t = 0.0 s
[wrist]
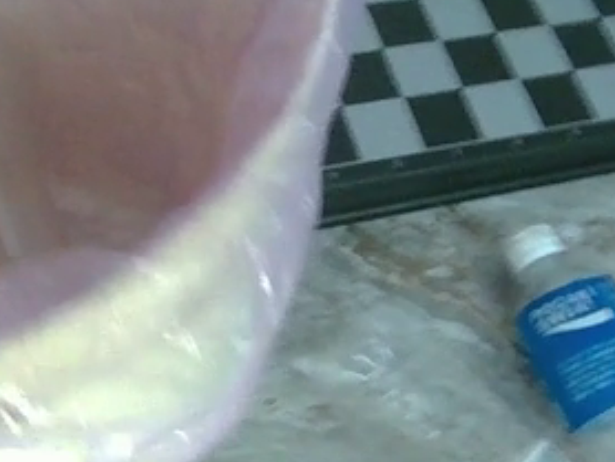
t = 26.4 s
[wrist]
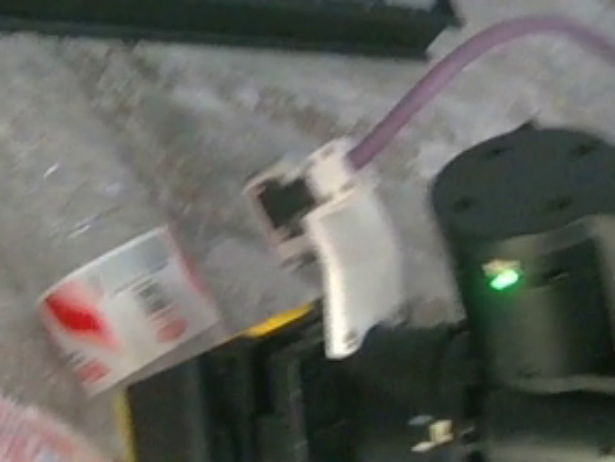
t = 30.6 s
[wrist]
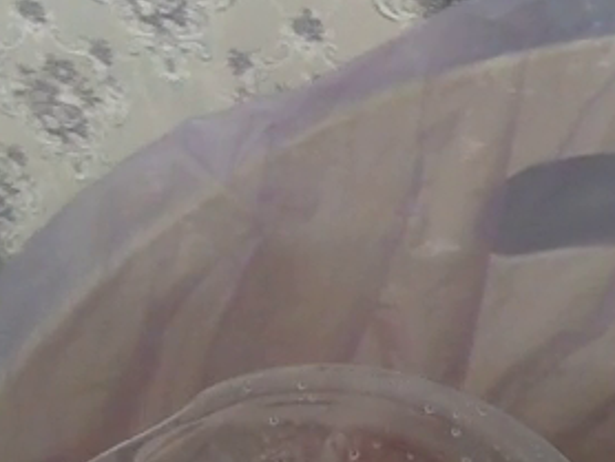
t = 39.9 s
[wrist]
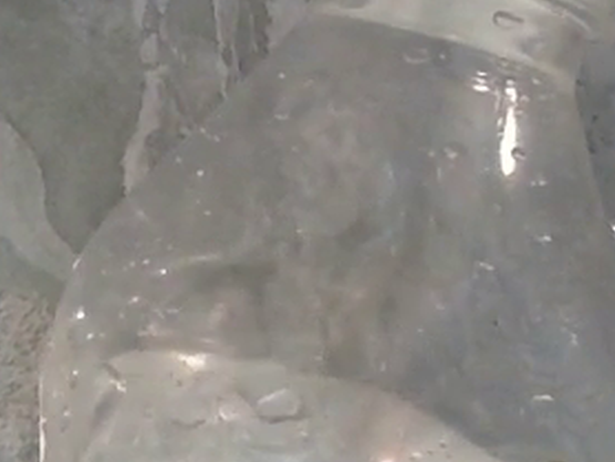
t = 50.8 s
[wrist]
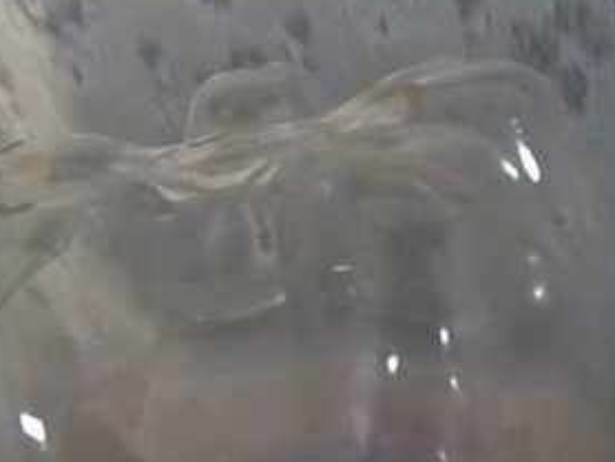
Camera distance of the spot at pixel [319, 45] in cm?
Around 31.3 cm.
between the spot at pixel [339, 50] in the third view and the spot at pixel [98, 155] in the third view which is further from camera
The spot at pixel [98, 155] in the third view.
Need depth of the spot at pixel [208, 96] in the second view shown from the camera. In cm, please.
Around 51.8 cm.
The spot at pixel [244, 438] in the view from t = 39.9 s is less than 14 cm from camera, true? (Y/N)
Y.
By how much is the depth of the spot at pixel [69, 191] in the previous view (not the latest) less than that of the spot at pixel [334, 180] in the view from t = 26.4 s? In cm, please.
18.1 cm.
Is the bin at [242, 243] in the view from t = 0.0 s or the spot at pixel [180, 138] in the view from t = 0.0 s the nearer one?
The bin at [242, 243] in the view from t = 0.0 s.
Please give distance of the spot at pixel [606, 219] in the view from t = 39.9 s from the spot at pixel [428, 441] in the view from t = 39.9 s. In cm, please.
Around 8.6 cm.
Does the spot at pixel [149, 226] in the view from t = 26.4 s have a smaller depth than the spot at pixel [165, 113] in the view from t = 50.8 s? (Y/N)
N.
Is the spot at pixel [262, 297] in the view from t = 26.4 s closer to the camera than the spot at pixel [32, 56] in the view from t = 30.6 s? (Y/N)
N.
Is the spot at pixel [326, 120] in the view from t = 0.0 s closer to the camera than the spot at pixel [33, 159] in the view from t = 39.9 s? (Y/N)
N.
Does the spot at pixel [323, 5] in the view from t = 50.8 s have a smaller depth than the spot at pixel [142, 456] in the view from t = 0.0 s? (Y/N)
N.
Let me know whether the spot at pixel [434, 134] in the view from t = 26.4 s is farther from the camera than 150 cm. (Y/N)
N.
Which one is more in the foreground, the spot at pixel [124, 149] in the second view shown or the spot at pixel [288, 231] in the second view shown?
The spot at pixel [288, 231] in the second view shown.
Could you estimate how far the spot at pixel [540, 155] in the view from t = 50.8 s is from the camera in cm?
Around 33.8 cm.
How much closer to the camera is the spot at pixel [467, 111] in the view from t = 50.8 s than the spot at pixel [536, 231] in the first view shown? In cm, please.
16.9 cm.
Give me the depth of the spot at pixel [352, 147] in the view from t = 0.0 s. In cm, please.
Around 51.4 cm.
